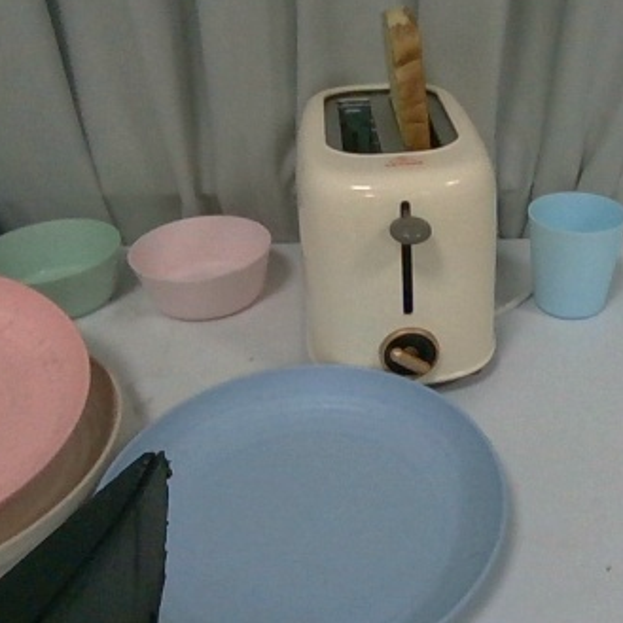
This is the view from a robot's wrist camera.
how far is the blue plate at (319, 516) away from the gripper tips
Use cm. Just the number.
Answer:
34.5
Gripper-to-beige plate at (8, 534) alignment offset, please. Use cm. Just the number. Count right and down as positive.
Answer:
-21.3, 25.0
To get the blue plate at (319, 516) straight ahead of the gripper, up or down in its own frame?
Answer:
down
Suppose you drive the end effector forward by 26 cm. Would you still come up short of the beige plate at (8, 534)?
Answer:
No
